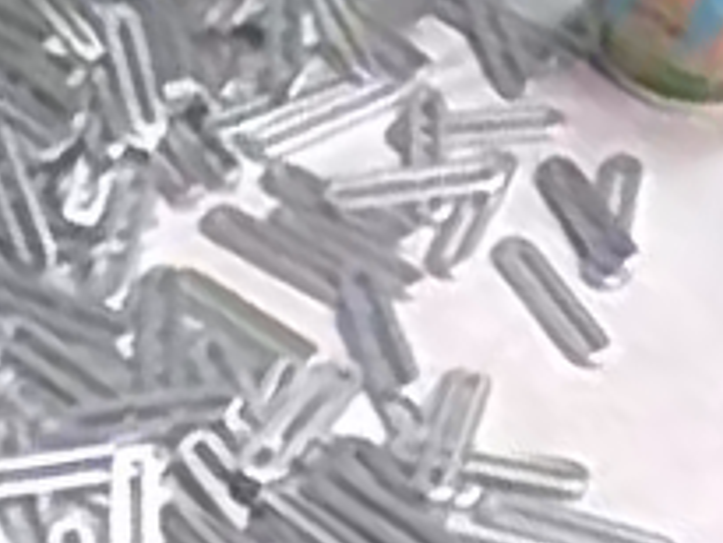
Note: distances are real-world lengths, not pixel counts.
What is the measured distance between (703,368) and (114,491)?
0.175m

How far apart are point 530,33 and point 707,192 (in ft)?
0.335

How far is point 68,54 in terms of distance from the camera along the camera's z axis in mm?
714

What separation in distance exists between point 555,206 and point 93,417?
6.36 inches

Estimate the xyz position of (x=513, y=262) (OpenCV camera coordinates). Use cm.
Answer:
(4.8, -0.3, 66.1)

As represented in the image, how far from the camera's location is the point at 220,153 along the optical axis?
702mm

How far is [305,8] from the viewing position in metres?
0.738

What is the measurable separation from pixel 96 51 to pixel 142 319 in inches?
4.42

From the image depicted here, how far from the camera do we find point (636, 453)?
1.966 feet

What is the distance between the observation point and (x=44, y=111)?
0.696 metres

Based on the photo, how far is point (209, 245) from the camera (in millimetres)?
674

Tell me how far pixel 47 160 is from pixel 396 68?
123 mm

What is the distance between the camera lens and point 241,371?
628 millimetres

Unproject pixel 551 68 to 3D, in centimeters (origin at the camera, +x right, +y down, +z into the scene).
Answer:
(6.5, -7.0, 71.8)

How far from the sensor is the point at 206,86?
28.32 inches

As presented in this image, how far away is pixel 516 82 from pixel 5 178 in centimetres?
17.1

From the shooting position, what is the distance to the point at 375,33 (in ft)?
2.430

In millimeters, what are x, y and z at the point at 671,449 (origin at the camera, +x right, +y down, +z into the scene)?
(89, 51, 599)
